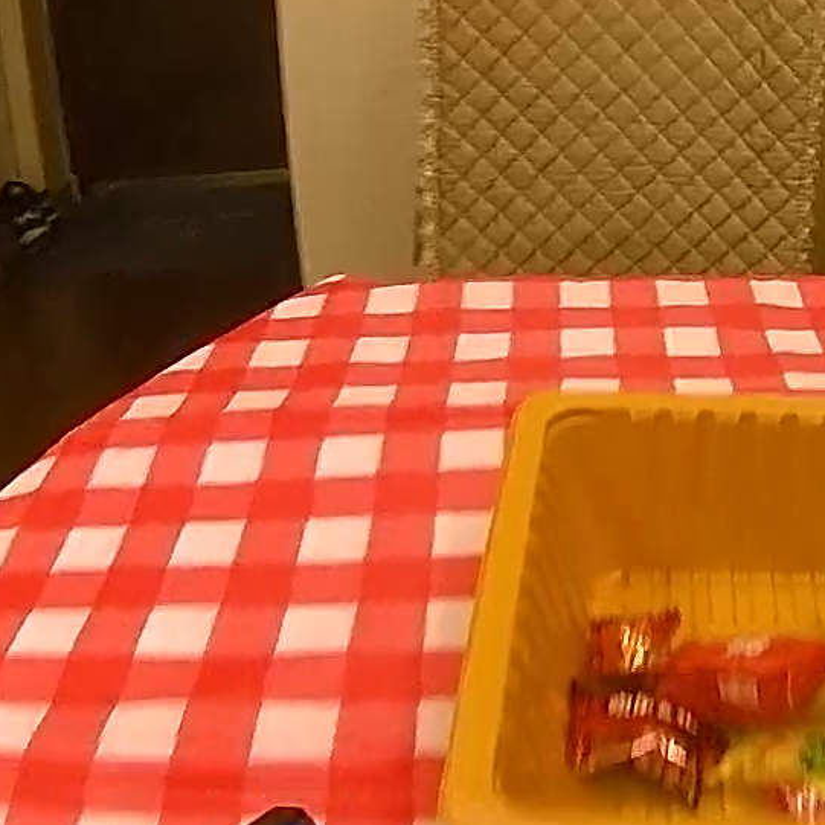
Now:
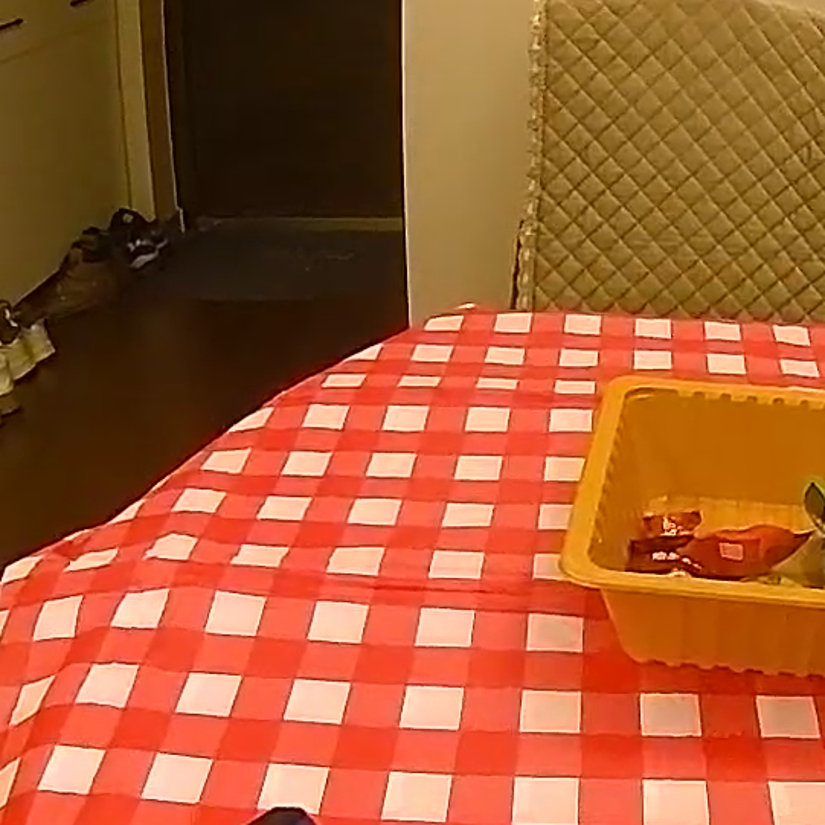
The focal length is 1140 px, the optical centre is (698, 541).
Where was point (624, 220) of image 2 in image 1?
[543, 151]
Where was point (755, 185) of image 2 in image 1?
[700, 100]
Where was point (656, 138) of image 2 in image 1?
[577, 49]
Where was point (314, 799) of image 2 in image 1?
out of view
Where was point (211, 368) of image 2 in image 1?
[103, 349]
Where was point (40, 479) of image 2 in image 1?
out of view
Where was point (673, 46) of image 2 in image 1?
out of view
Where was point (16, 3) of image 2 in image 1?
out of view
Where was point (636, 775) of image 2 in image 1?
out of view
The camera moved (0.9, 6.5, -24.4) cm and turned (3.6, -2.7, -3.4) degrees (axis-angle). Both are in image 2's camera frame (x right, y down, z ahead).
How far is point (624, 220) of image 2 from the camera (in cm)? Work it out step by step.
Same point in image 1: (543, 151)
Lens distortion: too large to triangulate
Depth by eye ≈ 142.3 cm
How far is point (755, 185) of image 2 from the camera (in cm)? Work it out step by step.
Same point in image 1: (700, 100)
Lens distortion: too large to triangulate
Depth by eye ≈ 141.5 cm
